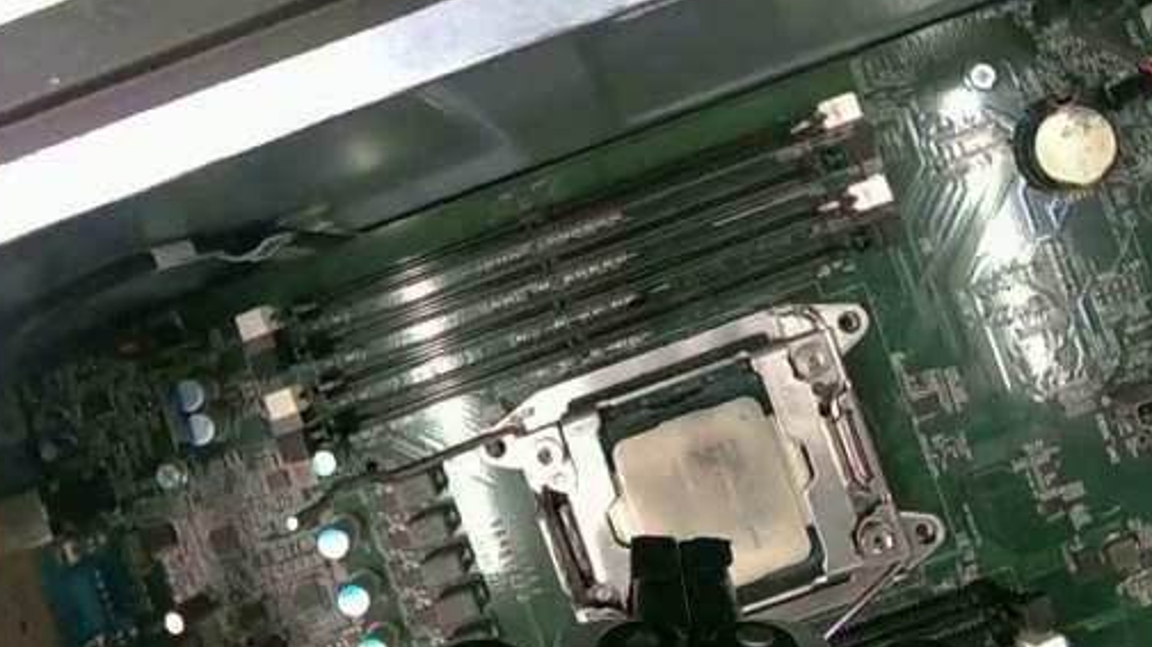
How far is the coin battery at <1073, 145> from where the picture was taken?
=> Close to 22.0 cm.
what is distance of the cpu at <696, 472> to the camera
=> 21.9 cm or so.
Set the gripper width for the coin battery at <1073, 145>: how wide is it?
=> 2.4 cm wide.
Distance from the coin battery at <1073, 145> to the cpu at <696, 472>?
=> Somewhere around 12.2 cm.
